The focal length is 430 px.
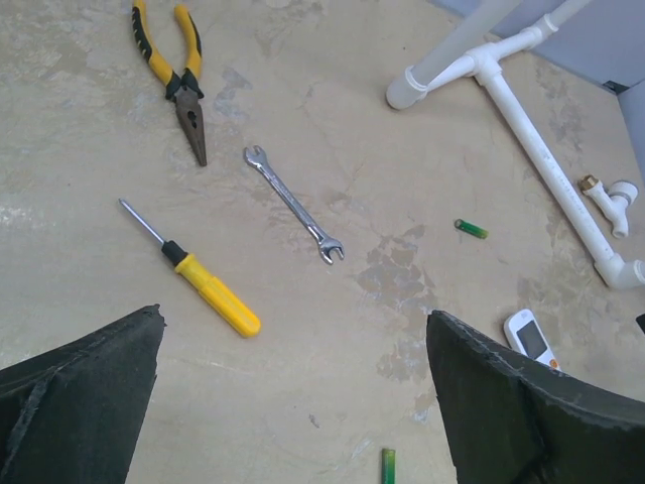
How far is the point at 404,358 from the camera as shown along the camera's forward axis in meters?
0.415

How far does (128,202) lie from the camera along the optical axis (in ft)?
1.108

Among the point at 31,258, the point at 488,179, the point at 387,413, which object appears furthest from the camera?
the point at 488,179

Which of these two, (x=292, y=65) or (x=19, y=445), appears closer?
(x=19, y=445)

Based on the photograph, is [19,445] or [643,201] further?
[643,201]

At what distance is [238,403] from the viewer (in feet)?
1.080

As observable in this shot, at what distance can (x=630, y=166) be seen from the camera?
0.773 metres

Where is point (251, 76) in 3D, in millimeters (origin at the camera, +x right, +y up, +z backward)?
(-72, 167, -435)

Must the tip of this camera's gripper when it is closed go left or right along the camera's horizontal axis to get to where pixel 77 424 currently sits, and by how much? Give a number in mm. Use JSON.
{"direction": "left", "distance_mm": 44}

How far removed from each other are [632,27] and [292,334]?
0.790 metres

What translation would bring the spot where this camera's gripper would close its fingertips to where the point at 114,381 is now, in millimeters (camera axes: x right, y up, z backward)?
(-44, -10, 39)

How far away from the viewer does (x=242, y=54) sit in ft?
1.436

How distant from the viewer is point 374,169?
473 millimetres

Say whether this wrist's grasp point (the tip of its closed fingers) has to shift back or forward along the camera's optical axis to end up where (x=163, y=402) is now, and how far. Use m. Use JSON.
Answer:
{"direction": "forward", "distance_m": 0.157}

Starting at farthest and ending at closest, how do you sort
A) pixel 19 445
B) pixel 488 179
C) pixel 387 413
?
pixel 488 179, pixel 387 413, pixel 19 445

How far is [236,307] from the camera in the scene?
336 millimetres

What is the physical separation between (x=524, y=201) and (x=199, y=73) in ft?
1.453

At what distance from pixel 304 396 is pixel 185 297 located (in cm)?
12.6

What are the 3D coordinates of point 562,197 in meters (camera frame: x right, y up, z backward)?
(0.334, 0.062, -0.603)

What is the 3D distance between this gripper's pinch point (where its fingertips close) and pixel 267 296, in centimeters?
22.5

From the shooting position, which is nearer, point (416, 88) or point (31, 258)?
point (31, 258)

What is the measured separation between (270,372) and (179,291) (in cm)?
9.7

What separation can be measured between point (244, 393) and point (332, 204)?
7.73 inches

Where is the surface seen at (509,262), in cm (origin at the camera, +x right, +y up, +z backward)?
(22.9, -2.5, -53.3)

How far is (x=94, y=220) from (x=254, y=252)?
0.417 feet

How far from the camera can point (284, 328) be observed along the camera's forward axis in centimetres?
36.7

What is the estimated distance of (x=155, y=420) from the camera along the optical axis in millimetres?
299
